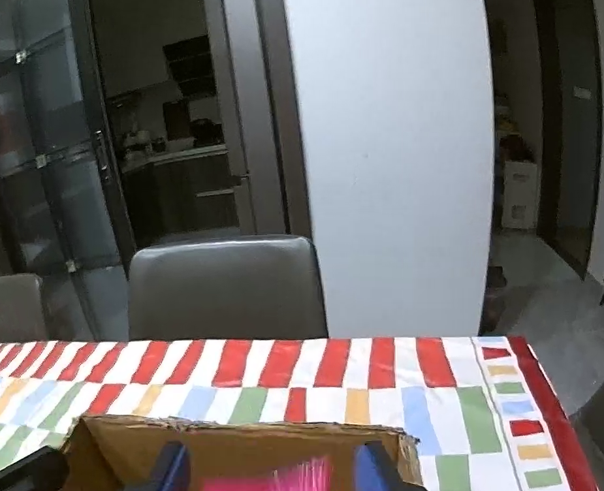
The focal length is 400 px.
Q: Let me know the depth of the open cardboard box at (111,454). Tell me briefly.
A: The open cardboard box at (111,454) is at a depth of 9.9 in.
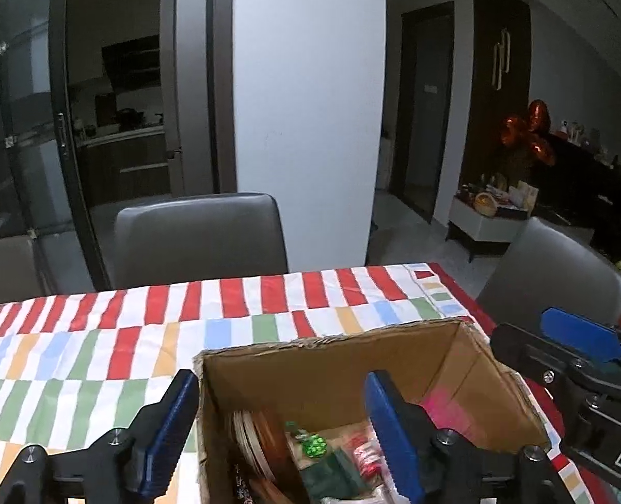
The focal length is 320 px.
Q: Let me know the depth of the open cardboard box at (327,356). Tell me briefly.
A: The open cardboard box at (327,356) is at a depth of 9.5 in.
